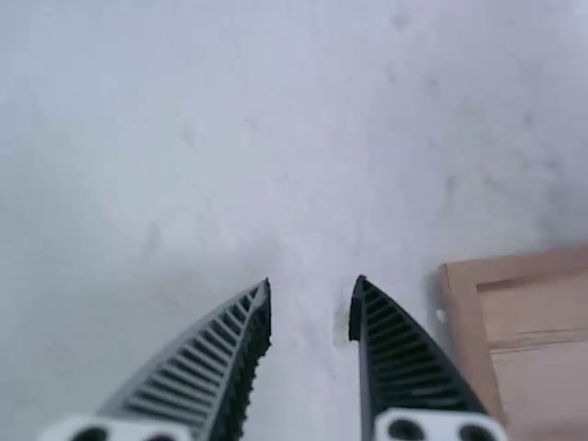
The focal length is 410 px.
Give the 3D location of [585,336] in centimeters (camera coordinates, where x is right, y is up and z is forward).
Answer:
(10.5, -4.1, 14.9)

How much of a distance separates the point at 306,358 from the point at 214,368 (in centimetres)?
6.8

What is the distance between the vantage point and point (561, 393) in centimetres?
14.5

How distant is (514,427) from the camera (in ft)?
0.470

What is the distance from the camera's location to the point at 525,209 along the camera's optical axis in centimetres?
16.4

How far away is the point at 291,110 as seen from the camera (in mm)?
179

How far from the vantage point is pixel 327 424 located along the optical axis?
0.147 meters

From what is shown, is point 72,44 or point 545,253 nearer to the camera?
point 545,253

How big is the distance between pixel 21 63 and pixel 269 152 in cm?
12.6

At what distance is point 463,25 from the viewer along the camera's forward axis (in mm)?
187

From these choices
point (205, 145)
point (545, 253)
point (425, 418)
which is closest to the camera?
point (425, 418)

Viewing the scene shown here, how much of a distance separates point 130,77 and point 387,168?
121 millimetres

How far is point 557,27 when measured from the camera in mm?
185

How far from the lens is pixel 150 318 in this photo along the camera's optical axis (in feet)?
0.521

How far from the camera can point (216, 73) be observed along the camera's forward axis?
0.186 m

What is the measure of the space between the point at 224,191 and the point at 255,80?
0.053 meters

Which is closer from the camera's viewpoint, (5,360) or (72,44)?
(5,360)

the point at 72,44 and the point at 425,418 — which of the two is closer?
the point at 425,418

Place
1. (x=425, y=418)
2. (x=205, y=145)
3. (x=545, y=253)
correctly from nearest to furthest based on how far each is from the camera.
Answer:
(x=425, y=418)
(x=545, y=253)
(x=205, y=145)

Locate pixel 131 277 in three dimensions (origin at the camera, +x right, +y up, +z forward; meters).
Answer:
(-0.064, -0.022, 0.163)

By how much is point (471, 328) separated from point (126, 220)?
0.138 metres

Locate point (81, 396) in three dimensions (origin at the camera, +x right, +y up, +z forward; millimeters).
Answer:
(-78, -64, 152)

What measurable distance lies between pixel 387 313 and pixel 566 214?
9.9 centimetres
